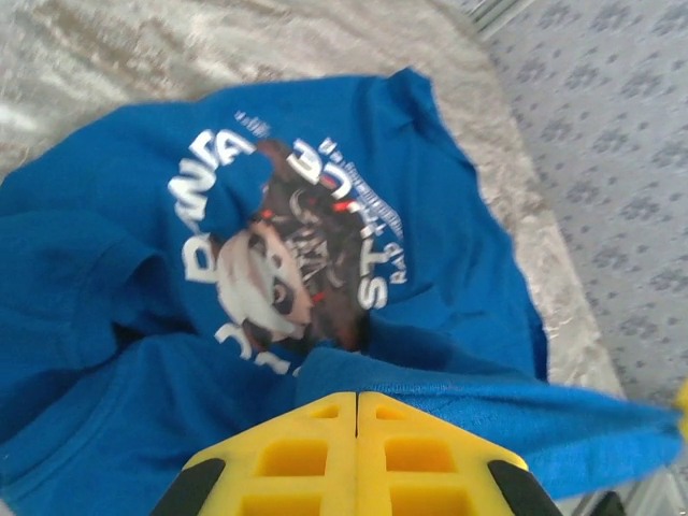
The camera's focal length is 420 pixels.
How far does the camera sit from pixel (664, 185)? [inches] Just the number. 24.1
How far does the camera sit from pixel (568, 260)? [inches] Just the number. 25.6
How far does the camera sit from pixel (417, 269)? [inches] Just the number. 15.4
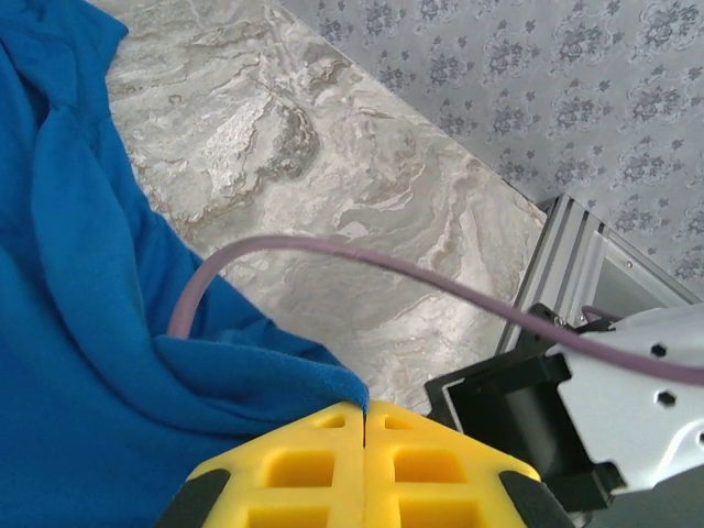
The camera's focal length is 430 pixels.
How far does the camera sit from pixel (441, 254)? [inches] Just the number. 19.5
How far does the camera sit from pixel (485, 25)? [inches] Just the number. 21.2
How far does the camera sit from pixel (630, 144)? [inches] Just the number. 21.5
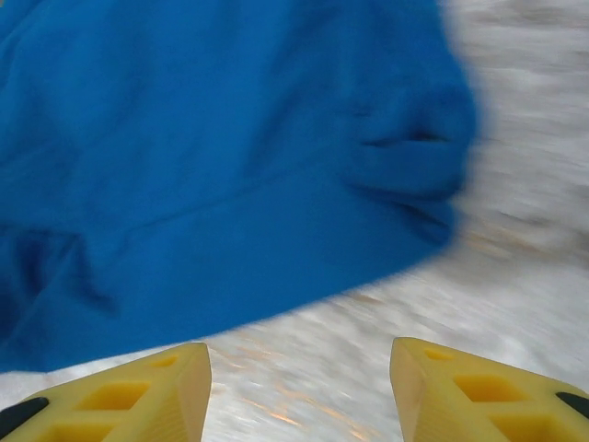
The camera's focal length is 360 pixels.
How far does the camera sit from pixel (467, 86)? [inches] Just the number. 9.3
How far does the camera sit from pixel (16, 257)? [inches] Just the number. 11.0
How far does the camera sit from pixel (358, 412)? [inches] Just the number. 8.3
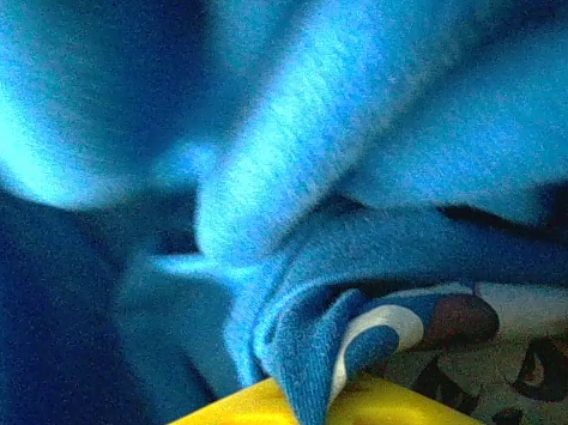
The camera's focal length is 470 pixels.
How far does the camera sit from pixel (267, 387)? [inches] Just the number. 3.2
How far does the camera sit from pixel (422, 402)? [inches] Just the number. 2.9
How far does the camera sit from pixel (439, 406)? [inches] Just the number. 2.8
